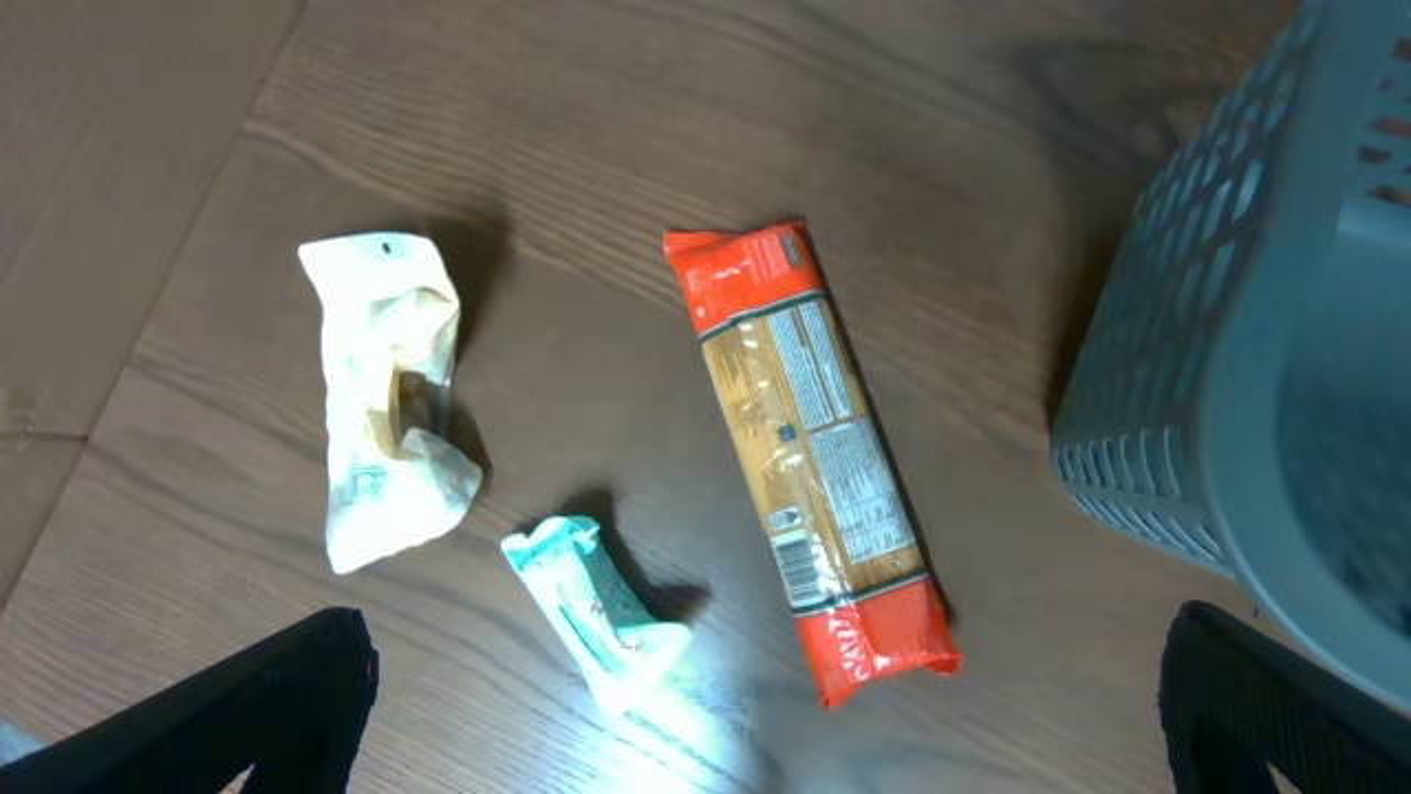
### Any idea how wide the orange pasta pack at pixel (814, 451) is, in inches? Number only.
3.4

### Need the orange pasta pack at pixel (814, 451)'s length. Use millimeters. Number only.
283

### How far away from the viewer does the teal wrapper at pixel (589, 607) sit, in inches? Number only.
16.6

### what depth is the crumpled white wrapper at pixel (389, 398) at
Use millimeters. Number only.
450

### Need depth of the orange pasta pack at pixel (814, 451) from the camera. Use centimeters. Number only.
43.4

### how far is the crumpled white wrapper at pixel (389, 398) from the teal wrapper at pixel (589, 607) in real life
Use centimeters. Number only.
18.3

